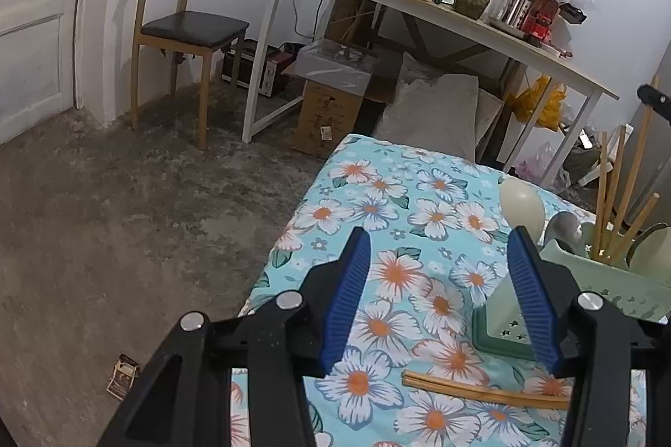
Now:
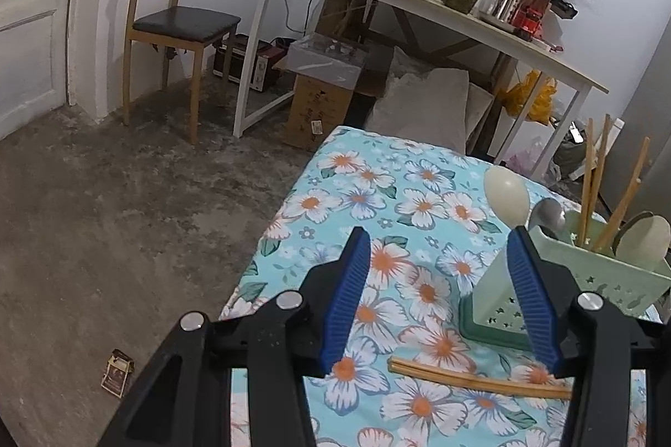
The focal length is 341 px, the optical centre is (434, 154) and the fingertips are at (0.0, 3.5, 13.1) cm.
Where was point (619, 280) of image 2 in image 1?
[634, 292]
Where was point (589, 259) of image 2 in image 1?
[604, 272]
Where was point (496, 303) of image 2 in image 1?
[510, 315]
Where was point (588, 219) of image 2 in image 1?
[603, 230]
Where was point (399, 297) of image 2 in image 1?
[413, 310]
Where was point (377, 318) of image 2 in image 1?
[391, 332]
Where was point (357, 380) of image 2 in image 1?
[371, 394]
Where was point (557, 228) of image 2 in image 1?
[573, 241]
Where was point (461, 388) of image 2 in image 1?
[474, 401]
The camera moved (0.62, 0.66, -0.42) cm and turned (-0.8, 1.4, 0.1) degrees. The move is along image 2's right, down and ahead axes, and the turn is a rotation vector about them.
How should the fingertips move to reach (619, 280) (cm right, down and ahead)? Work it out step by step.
Same point in image 1: (634, 292)
Lens distortion: too large to triangulate
Depth ~ 26.6 cm
Right of the camera ~ 17.2 cm
Down from the camera ~ 11.6 cm
Offset = (right, down, depth) - fingertips = (17.2, 11.6, 26.6) - (0.0, 3.5, 13.1) = (17.2, 8.1, 13.5) cm
Between the fingers? no
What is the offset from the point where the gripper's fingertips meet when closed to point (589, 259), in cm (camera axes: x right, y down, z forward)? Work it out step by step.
Same point in image 1: (604, 272)
Lens distortion: too large to triangulate
Depth ~ 25.5 cm
Right of the camera ~ 13.0 cm
Down from the camera ~ 8.8 cm
Offset = (right, down, depth) - fingertips = (13.0, 8.8, 25.5) - (0.0, 3.5, 13.1) = (13.0, 5.3, 12.4) cm
Between the fingers? no
